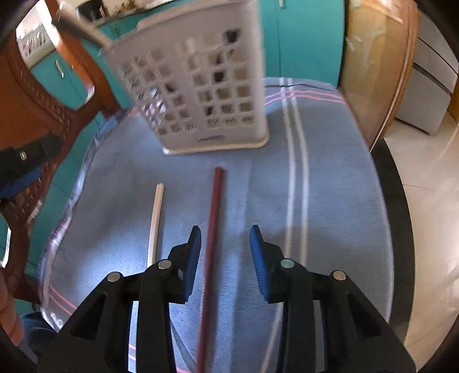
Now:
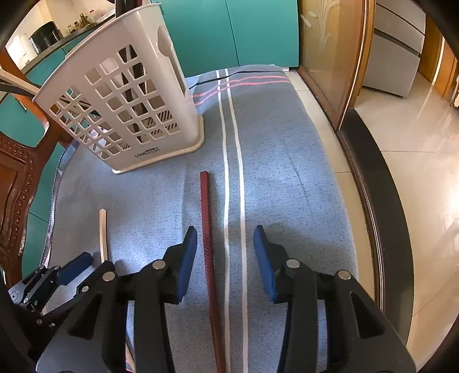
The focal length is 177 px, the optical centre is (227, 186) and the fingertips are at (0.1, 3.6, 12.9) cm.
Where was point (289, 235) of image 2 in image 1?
[342, 238]
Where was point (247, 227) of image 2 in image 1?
[308, 226]
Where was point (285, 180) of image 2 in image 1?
[342, 189]
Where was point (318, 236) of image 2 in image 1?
[365, 242]
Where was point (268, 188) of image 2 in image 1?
[328, 194]
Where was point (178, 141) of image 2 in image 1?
[246, 134]
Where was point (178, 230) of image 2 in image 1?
[240, 219]
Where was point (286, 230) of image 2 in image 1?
[340, 233]
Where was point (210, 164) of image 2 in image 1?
[275, 162]
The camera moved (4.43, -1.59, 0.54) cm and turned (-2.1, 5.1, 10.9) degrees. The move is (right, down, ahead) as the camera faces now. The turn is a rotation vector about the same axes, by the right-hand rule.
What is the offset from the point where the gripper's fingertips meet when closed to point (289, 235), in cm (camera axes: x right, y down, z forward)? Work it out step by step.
Match in image 1: (342, 238)
Lens distortion: too large to triangulate
Depth ≈ 12.0 cm
Right of the camera ≈ 4.5 cm
Down from the camera ≈ 3.6 cm
From the fingertips = (right, down, depth) - fingertips = (4.5, 3.6, 12.0) - (0.1, 3.6, 12.9) = (4.4, 0.0, -0.9) cm
If I closed now, would that point be between the fingertips? maybe
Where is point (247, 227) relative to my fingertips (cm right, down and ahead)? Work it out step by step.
Match in image 1: (308, 226)
Lens distortion: too large to triangulate
Depth ≈ 13.3 cm
Right of the camera ≈ 1.6 cm
Down from the camera ≈ 3.2 cm
From the fingertips = (right, down, depth) - fingertips = (1.6, 3.2, 13.3) - (0.1, 3.6, 12.9) = (1.5, -0.4, 0.4) cm
If I closed now, would that point be between the fingertips? yes
